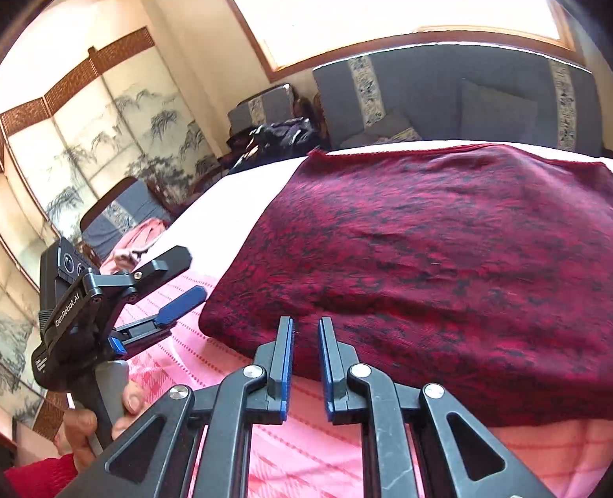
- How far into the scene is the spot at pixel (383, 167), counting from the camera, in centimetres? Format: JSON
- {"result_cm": 24.9}
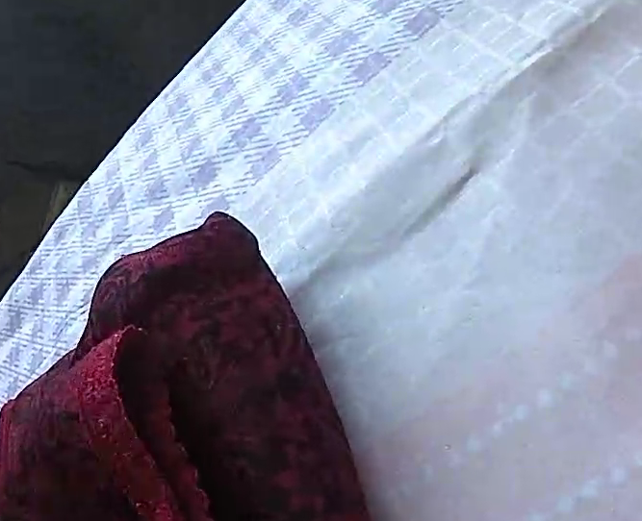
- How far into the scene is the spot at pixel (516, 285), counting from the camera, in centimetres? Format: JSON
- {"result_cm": 12.1}
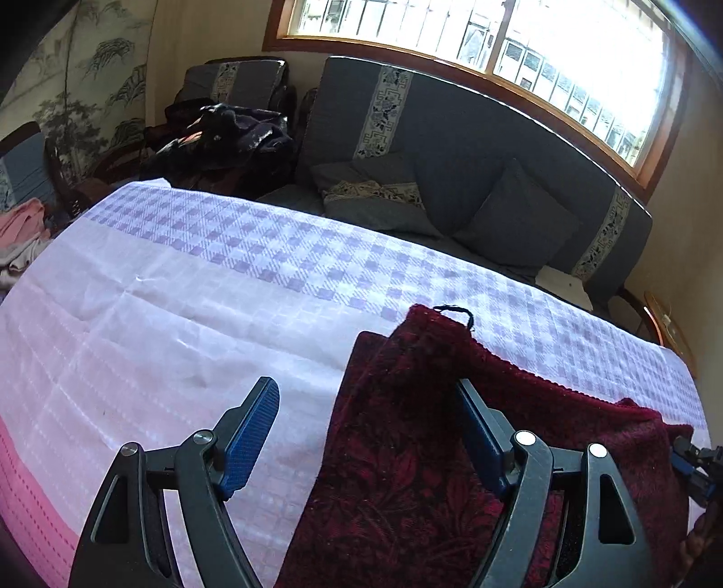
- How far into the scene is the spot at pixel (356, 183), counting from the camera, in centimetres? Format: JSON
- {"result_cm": 89.1}
